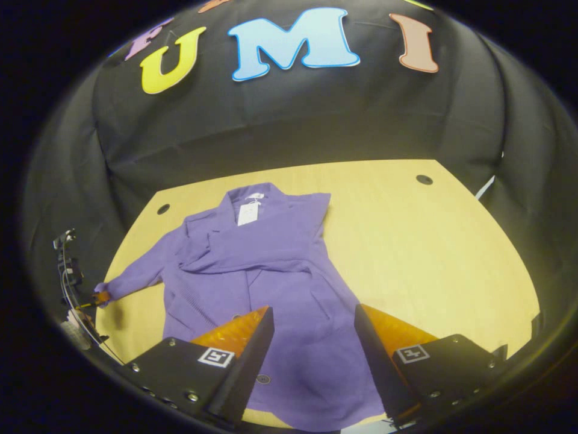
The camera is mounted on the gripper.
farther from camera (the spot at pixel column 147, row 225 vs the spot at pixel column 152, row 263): spot at pixel column 147, row 225
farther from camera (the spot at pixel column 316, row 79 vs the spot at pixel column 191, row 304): spot at pixel column 316, row 79
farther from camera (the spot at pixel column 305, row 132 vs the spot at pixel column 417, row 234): spot at pixel column 305, row 132
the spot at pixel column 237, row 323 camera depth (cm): 11.5
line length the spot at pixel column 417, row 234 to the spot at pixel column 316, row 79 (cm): 51.8
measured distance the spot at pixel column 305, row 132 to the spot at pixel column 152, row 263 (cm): 59.1
